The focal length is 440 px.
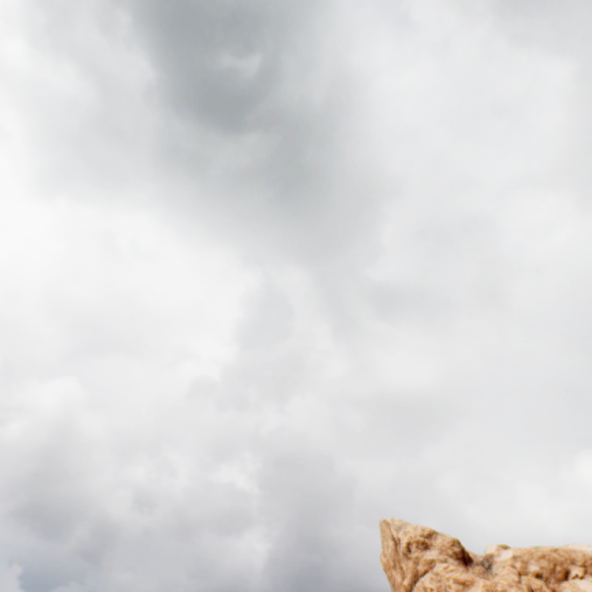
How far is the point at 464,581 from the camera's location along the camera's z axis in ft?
184

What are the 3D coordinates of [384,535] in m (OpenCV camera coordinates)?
(14.29, 40.83, 72.59)

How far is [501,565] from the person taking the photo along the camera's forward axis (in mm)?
63539

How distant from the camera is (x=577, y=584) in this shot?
58.2 metres

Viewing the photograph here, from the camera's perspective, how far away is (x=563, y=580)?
60722 mm

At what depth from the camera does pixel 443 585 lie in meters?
56.2

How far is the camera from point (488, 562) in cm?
6597

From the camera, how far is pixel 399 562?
6785 centimetres

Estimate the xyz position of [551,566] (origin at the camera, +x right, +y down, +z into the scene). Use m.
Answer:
(34.56, 37.96, 61.82)

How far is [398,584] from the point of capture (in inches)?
2669

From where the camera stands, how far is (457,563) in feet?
206
